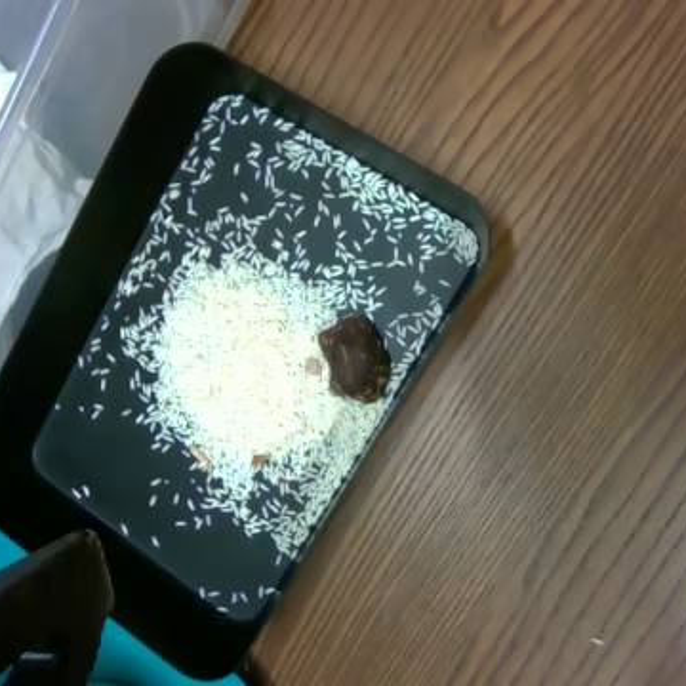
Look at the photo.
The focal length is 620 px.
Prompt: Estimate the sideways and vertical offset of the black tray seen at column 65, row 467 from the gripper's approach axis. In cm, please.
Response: left by 19.7 cm; down by 14.6 cm

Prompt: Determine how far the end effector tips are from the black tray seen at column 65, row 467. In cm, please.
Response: 33.1 cm

